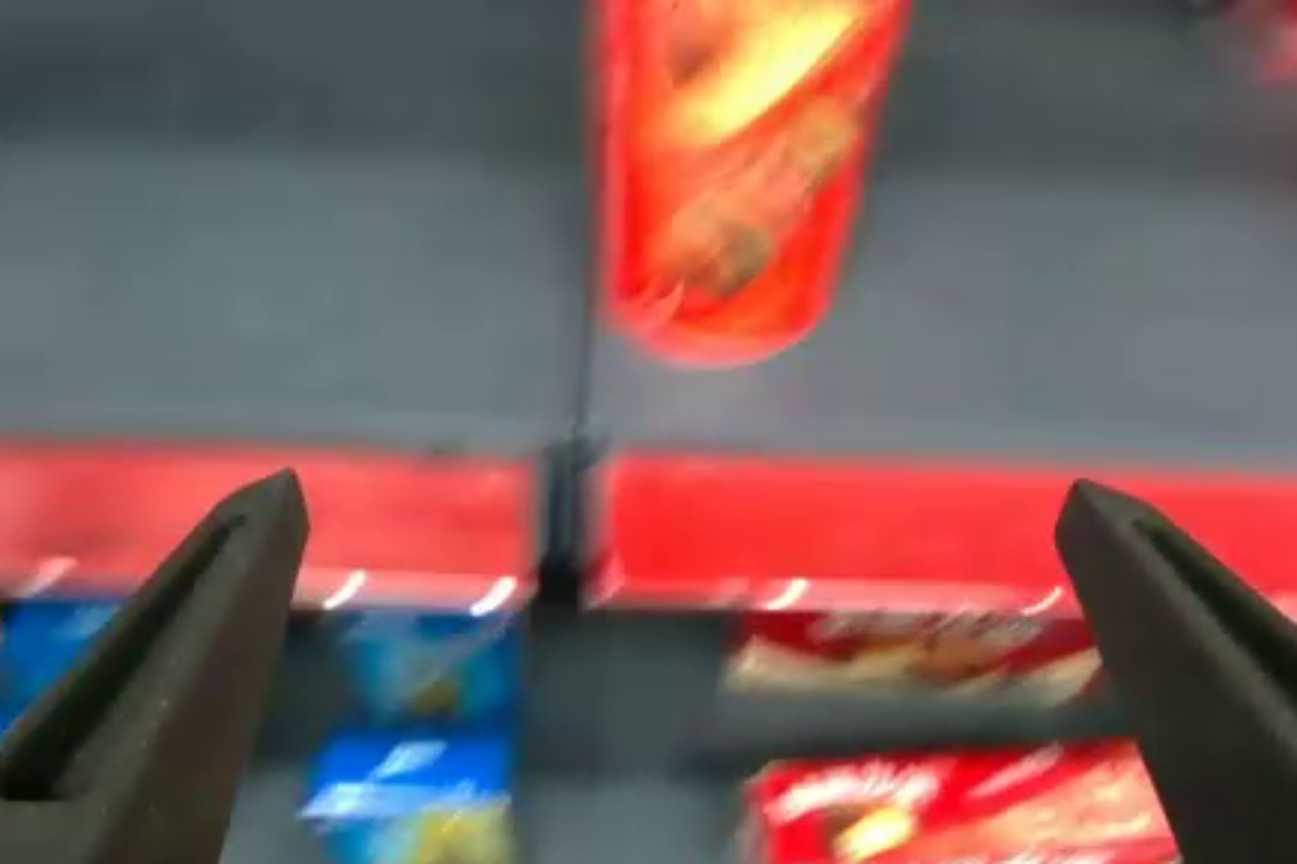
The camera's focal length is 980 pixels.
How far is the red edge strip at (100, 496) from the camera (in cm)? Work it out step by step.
Physical span ≈ 3.9 cm
Opposite edges: (97, 588), (103, 444)
Apparent span = √((103 − 97)² + (588 − 444)²) = 144 px
Depth = focal length × physical span / apparent span = 980 × 3.9 / 144 = 26.5 cm
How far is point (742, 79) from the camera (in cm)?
21.2
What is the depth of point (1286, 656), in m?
0.091
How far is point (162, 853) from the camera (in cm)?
8.3
